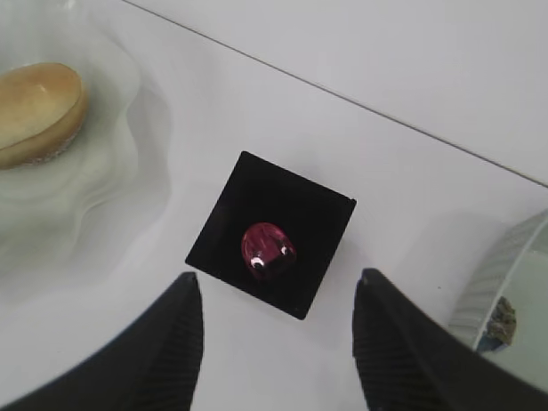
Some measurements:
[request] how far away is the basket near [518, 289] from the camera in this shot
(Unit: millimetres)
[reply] 332 millimetres
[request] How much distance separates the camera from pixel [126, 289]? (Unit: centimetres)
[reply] 35 centimetres
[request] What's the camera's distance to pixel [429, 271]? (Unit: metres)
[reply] 0.34 metres
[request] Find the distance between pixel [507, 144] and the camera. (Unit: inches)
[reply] 14 inches
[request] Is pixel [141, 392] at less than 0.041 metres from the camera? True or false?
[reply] false
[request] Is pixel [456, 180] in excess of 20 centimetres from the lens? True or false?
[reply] true
